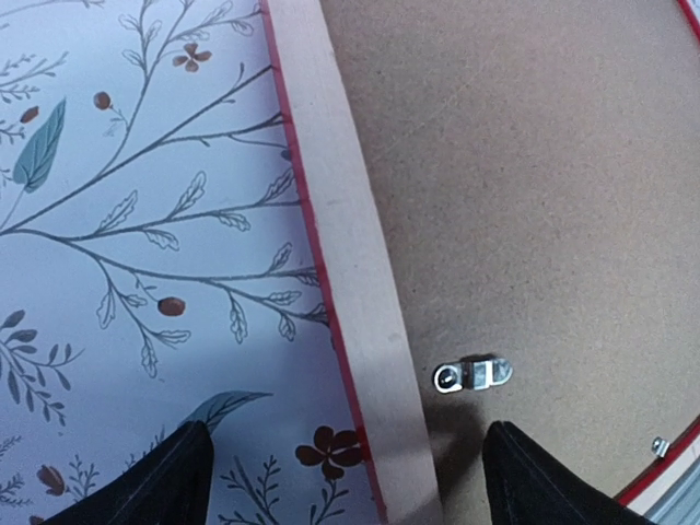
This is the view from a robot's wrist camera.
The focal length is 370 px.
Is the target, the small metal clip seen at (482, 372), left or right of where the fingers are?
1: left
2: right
2
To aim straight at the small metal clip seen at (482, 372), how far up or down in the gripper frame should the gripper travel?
Up 0.009 m.
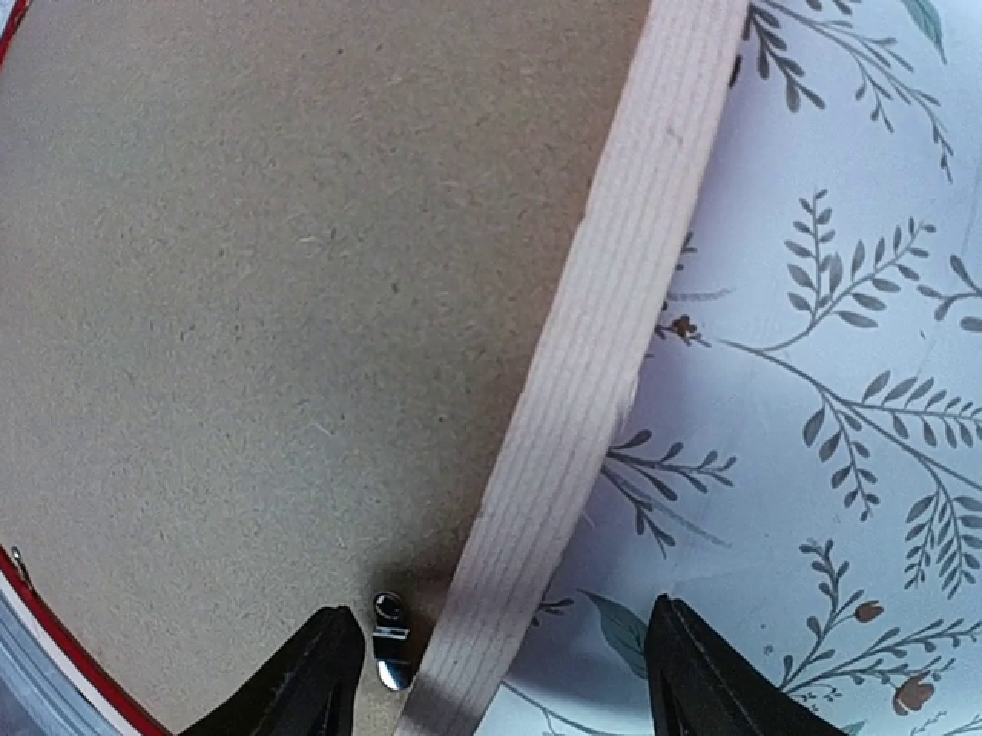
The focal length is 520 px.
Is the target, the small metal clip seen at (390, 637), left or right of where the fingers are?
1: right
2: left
2
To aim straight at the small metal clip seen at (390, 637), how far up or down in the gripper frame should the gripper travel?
Down 0.008 m.
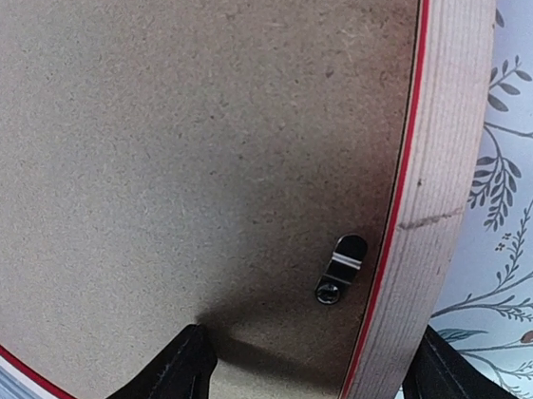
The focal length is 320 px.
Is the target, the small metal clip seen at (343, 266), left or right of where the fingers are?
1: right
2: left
1
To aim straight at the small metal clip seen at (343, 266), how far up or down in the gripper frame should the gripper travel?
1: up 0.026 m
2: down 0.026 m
1
